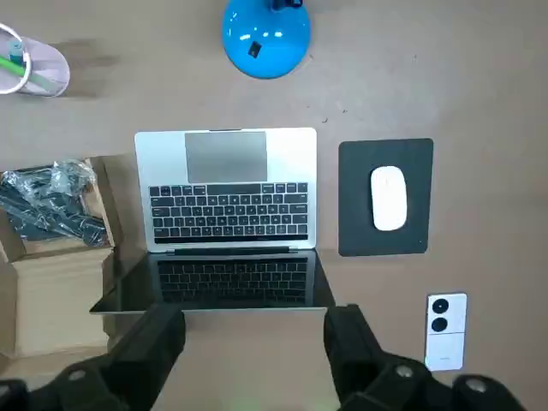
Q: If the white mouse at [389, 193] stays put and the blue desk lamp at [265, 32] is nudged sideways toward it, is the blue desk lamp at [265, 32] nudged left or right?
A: Right.
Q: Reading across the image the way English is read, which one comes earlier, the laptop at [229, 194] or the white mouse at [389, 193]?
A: The laptop.
